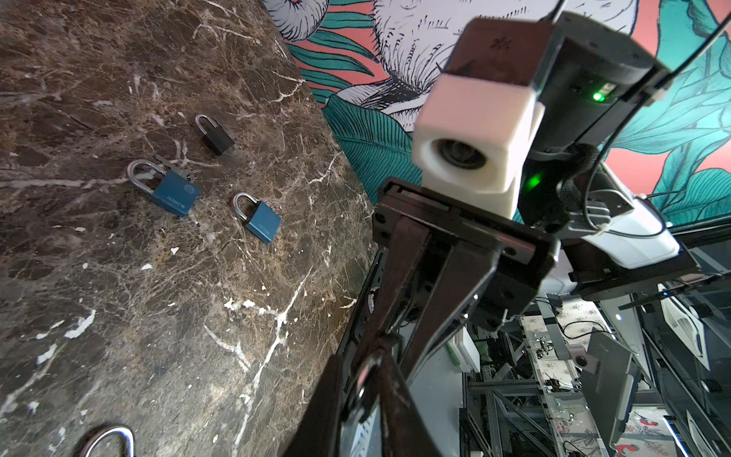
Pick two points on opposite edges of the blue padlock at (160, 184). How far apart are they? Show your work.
Physical span ≈ 3.4 cm
Edges: (151, 199), (169, 170)
Span in the image = √((169 - 151)² + (199 - 170)²) = 34 px
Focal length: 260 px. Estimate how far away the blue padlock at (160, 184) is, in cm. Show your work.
Distance from the camera = focal length × physical span / span in the image = 260 × 3.4 / 34 = 26.0 cm
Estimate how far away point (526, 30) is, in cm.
8.0
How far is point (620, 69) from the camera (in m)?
0.13
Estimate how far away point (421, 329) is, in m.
0.12
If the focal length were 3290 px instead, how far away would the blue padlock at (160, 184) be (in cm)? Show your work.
Distance from the camera = focal length × physical span / span in the image = 3290 × 3.4 / 34 = 329.0 cm
